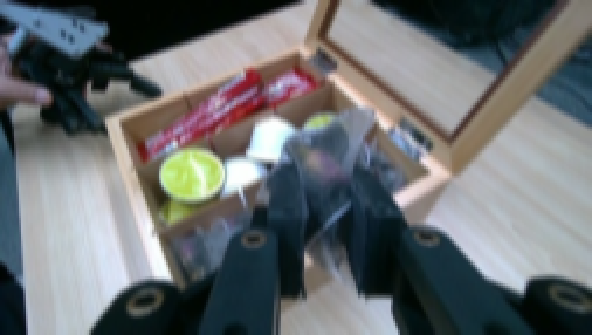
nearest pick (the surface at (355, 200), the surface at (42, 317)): The surface at (355, 200)
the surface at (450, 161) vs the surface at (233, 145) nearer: The surface at (450, 161)
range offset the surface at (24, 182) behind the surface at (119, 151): 7.8 cm
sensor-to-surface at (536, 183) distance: 31.5 cm
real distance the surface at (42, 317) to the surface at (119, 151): 15.5 cm
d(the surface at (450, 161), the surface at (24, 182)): 44.8 cm
